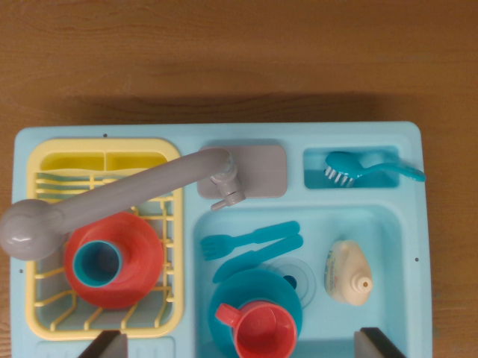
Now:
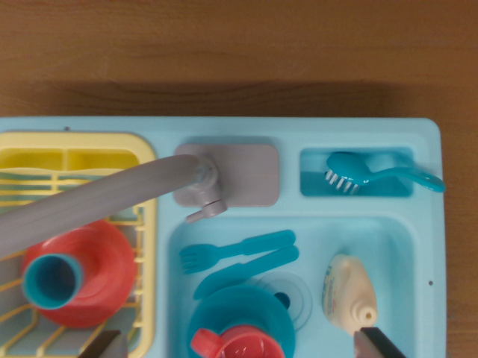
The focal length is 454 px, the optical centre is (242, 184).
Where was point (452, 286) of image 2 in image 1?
[436, 269]
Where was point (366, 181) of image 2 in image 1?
[359, 175]
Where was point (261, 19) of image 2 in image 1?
[264, 39]
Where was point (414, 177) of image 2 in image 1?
[399, 170]
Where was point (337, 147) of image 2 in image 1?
[334, 147]
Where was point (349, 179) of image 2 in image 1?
[345, 174]
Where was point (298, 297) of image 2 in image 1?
[303, 279]
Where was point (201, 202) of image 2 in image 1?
[224, 192]
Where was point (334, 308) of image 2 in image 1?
[335, 283]
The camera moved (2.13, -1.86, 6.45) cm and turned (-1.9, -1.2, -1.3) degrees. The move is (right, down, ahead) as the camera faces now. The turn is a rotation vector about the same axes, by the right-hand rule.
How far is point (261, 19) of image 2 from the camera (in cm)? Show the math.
Same point in image 1: (264, 39)
Lens distortion: small
Corrected for the turn = (264, 39) rotated by (1.9, 1.2, 1.3) degrees = (277, 23)
Parallax in x = 277 - 261 = 16 px
Pixels from centre = 277 - 242 = 35 px
Depth = (focal length * move right - pixels from centre * move ahead) / parallax = (454 * 2.13 - 35 * 6.45) / 16 = (967.02 - 225.75) / 16 = 741.27 / 16 = 46.3 cm
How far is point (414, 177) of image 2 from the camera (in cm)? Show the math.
Same point in image 1: (399, 170)
Lens distortion: small
Corrected for the turn = (399, 170) rotated by (1.9, 1.2, 1.3) degrees = (410, 158)
Parallax in y = 158 - 177 = -19 px
Pixels from centre = 158 - 184 = -26 px
Depth = (focal length * move down - pixels from centre * move ahead) / parallax = (454 * (-1.86) - (-26) * 6.45) / (-19) = (-844.44 - (-167.7)) / (-19) = -676.74 / (-19) = 35.6 cm
